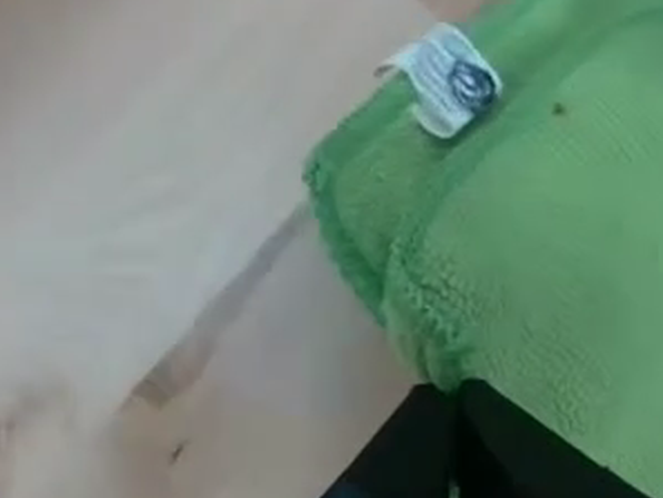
The real-world distance between the small white tag @ (445,81) and the surface at (210,494) is approximately 10.3 centimetres.
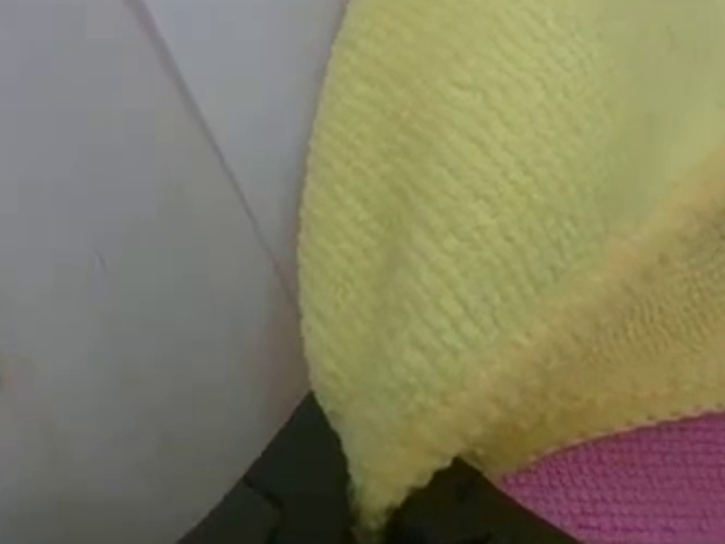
The real-world distance between the yellow towel @ (610,183) and the surface at (131,349) is approximately 7.7 centimetres.
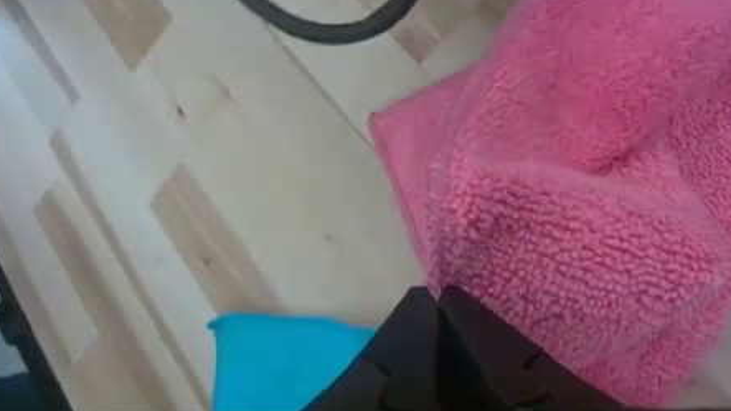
The real-world distance between the pink towel @ (509,271) and the surface at (664,88) is approximately 8.7 centimetres.
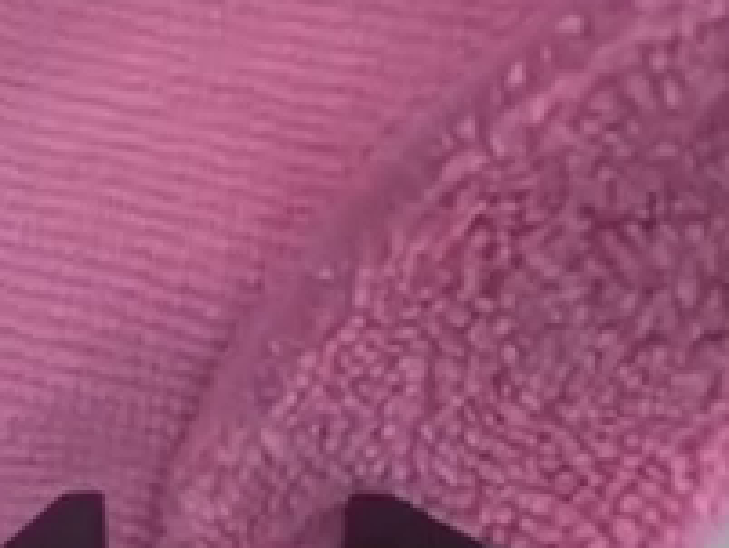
The real-world distance between the pink towel @ (215,459) and the surface at (139,183) is approximately 2.8 centimetres.
